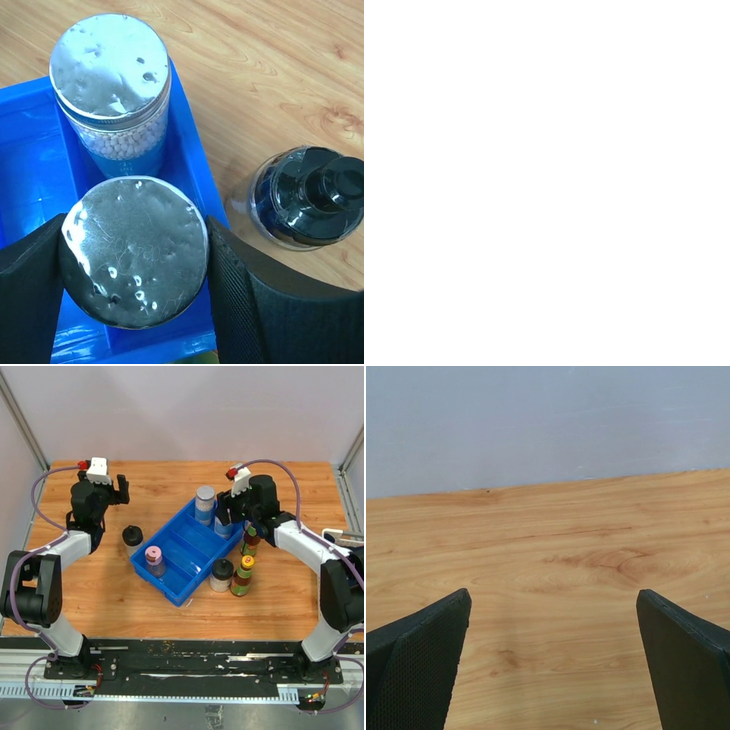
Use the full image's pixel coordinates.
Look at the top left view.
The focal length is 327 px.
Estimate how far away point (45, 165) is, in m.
0.30
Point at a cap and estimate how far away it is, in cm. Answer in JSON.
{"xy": [346, 182], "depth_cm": 14.7}
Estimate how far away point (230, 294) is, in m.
0.10
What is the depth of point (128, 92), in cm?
14.7
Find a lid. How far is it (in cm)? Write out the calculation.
Location: (133, 250)
Edge pixels: (133, 176), (133, 329)
Apparent size = 329 - 176 = 153 px
Real size ≈ 5.5 cm
Distance = focal length × real size / apparent size = 327 × 5.5 / 153 = 11.8 cm
